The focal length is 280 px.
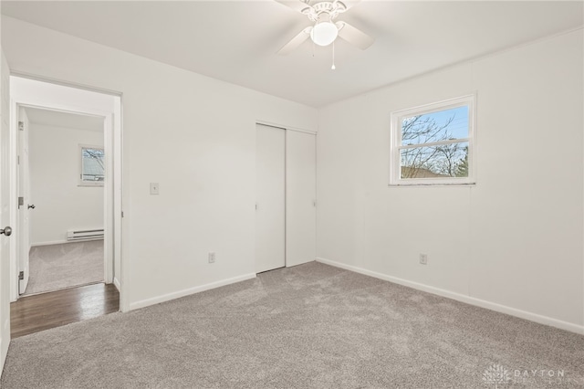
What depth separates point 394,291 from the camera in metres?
3.16

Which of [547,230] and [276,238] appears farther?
[276,238]

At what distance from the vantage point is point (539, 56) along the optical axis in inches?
94.9

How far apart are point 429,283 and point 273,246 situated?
2.02 metres

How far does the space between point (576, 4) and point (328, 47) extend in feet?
5.67

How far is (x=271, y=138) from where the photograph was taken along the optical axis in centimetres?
396

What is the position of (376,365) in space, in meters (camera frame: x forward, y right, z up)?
(1.85, 0.55, -1.12)

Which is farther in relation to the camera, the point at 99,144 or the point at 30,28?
the point at 99,144

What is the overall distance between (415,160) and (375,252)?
4.15 ft

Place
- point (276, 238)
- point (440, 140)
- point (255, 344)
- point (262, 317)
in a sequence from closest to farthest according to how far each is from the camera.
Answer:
point (255, 344), point (262, 317), point (440, 140), point (276, 238)

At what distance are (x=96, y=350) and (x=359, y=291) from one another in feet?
8.03

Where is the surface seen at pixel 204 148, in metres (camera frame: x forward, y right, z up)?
(3.18, -0.98, 0.52)

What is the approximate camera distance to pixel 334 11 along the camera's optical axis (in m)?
1.86

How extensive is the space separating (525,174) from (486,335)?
4.64 feet

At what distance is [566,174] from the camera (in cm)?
230

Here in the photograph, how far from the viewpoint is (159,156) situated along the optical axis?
9.35ft

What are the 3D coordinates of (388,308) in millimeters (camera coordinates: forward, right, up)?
(2729, 930, -1098)

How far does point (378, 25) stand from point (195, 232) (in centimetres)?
262

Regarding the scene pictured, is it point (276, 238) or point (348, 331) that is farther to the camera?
point (276, 238)

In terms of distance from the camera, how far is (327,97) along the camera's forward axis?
153 inches

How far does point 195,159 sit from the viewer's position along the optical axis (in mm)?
3111

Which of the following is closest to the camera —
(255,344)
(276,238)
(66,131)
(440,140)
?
(255,344)

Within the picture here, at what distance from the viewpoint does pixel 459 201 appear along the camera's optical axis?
2.91m
